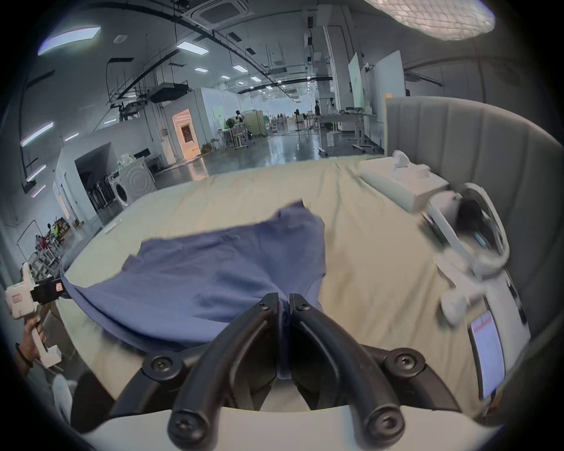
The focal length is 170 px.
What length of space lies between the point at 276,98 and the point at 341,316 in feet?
24.508

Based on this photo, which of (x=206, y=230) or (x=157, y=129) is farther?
(x=157, y=129)

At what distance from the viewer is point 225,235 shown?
38.0 cm

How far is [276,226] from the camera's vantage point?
357mm

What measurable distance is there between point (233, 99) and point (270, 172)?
7.374m

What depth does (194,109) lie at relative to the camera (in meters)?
5.202

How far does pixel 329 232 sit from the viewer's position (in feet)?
1.190

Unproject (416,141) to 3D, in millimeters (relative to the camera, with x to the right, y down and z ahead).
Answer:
(545, -343, 475)

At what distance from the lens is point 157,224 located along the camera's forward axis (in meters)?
0.555

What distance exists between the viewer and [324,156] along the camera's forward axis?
2644 mm

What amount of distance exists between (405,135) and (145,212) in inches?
53.27

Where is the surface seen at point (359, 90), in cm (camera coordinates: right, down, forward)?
(163.9, -284.0, 251.6)

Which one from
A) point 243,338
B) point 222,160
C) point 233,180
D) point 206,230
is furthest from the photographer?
point 222,160

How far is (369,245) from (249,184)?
21.23 inches

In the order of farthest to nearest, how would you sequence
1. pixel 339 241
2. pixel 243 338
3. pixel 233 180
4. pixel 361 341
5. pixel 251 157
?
pixel 251 157
pixel 233 180
pixel 339 241
pixel 361 341
pixel 243 338

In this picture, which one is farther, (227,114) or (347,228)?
(227,114)

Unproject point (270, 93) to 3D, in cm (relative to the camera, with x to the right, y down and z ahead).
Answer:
(-48.5, -535.0, 539.7)

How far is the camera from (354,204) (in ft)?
1.437

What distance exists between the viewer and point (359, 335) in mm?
179

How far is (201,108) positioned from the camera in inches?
204.79

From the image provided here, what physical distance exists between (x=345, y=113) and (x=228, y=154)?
3.475 m

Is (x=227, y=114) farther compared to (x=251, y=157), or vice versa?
(x=227, y=114)

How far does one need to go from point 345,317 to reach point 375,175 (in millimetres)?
461
